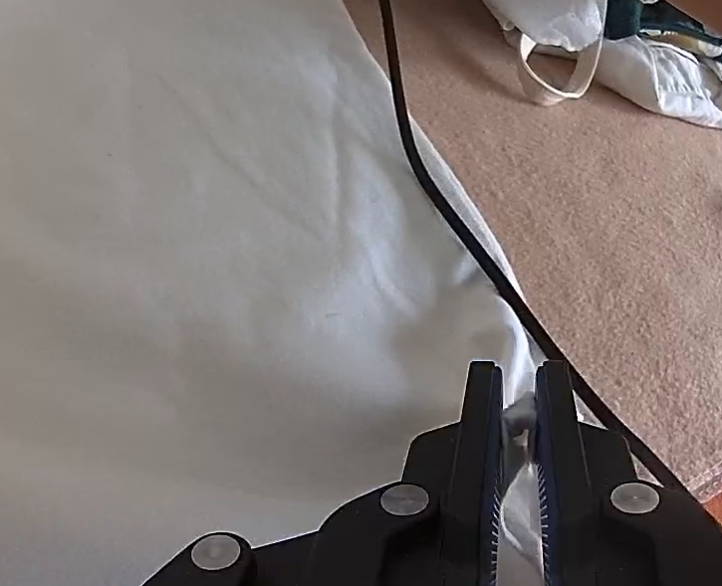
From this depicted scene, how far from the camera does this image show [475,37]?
27.2 cm

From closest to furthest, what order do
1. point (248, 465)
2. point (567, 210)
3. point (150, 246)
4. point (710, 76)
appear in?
point (248, 465), point (150, 246), point (567, 210), point (710, 76)

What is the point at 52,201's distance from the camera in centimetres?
15.4

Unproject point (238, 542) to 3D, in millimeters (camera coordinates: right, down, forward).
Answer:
(-18, 34, 78)

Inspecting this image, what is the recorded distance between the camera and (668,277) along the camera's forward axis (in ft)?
0.657

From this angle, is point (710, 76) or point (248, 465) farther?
point (710, 76)

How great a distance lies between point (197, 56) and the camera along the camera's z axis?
0.677ft

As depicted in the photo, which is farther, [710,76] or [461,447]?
[710,76]

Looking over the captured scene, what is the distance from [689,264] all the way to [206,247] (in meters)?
0.172

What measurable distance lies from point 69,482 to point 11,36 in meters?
0.166

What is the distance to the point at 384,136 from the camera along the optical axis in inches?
8.08

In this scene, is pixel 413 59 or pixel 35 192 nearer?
pixel 35 192

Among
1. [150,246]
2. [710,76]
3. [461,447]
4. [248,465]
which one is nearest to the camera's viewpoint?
[461,447]

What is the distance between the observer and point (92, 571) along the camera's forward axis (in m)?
0.103

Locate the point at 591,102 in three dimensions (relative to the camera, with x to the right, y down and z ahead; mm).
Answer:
(106, -89, 263)

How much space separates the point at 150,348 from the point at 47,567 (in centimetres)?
5.6

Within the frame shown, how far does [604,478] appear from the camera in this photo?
0.083 metres

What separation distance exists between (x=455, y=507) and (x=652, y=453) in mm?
96

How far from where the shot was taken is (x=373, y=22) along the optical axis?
255 millimetres

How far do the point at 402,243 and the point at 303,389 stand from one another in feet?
0.188

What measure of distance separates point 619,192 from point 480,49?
9.7 centimetres

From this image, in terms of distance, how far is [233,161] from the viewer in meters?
0.179

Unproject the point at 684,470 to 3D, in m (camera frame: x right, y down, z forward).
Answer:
(0.087, 0.052, 0.150)
